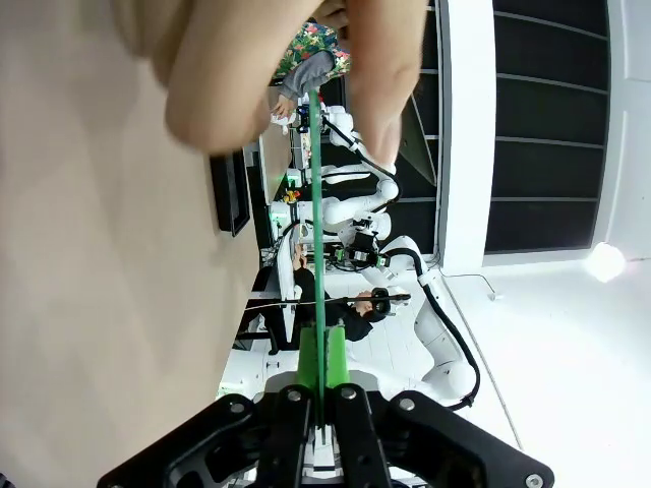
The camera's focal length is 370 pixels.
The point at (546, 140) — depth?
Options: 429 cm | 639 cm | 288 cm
429 cm
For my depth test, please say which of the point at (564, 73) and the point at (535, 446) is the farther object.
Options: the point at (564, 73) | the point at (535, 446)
the point at (564, 73)
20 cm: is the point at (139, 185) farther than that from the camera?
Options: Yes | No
Yes
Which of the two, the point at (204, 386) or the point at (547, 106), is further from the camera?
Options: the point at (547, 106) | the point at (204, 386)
the point at (547, 106)
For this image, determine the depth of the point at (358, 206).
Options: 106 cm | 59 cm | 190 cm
190 cm
